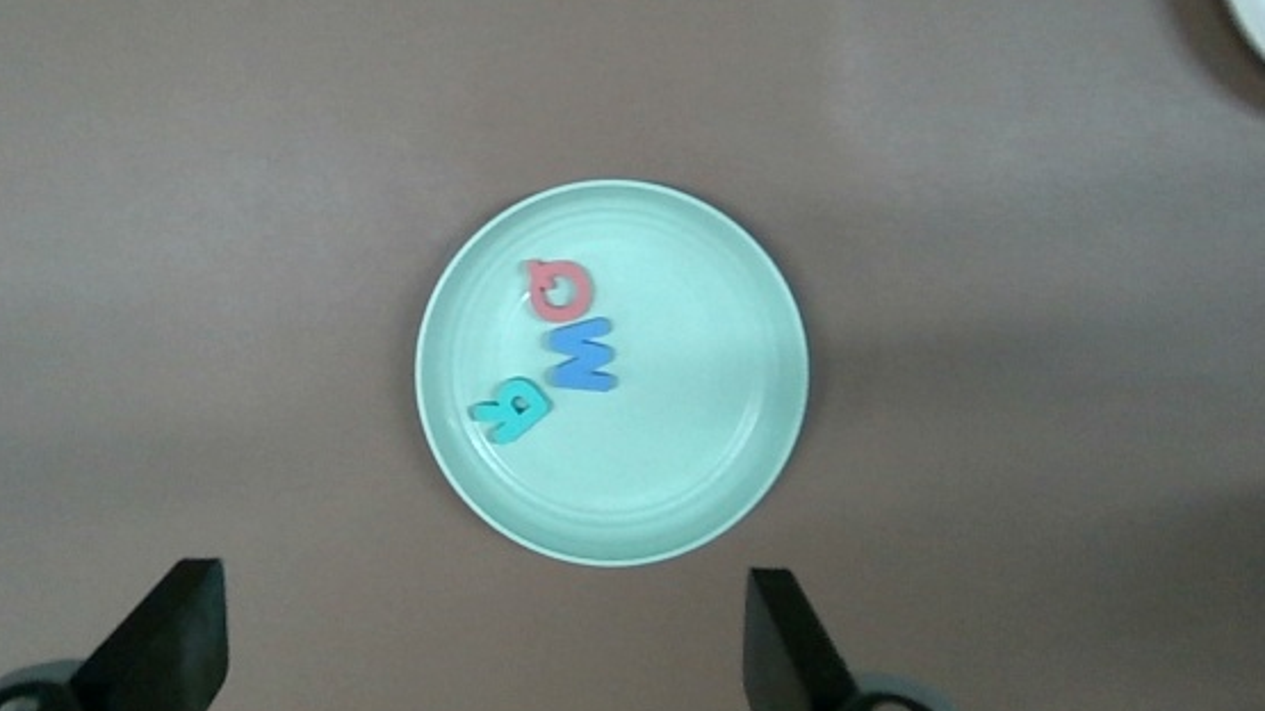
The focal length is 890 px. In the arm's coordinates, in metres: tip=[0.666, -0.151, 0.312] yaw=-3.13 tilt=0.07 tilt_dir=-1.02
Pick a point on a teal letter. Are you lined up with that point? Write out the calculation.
Teal letter: pixel (518, 404)
Going straight down, the gripper lands at: (545, 376)
Offset right in the picture ≈ -0.015 m
Offset up in the picture ≈ -0.014 m
Picture right, in the arm's axes = (cos(yaw), sin(yaw)) = (cos(-3.13), sin(-3.13)) = (-1.000, -0.012)
Picture up, in the arm's axes = (-sin(yaw), cos(yaw)) = (0.012, -1.000)
Move = offset right × picture right + offset up × picture up = -0.015 × (-1.000, -0.012) + (-0.014) × (0.012, -1.000) = (0.015, 0.014) m
New position = tip + move = (0.666, -0.151) + (0.015, 0.014) = (0.681, -0.137) m
Distance to move = √(0.015² + 0.014²) = 0.021 m
Lined up (within 0.02 m)? 0.021 ≥ 0.02, so no
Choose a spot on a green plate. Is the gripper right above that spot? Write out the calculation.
Green plate: pixel (623, 472)
Going straight down, the gripper lands at: (545, 376)
Offset right in the picture ≈ 0.040 m
Offset up in the picture ≈ -0.052 m
Picture right, in the arm's axes = (cos(yaw), sin(yaw)) = (cos(-3.13), sin(-3.13)) = (-1.000, -0.012)
Picture up, in the arm's axes = (-sin(yaw), cos(yaw)) = (0.012, -1.000)
Move = offset right × picture right + offset up × picture up = 0.040 × (-1.000, -0.012) + (-0.052) × (0.012, -1.000) = (-0.041, 0.052) m
New position = tip + move = (0.666, -0.151) + (-0.041, 0.052) = (0.625, -0.099) m
Distance to move = √((-0.041)² + 0.052²) = 0.066 m
Lined up (within 0.02 m)? 0.066 ≥ 0.02, so no
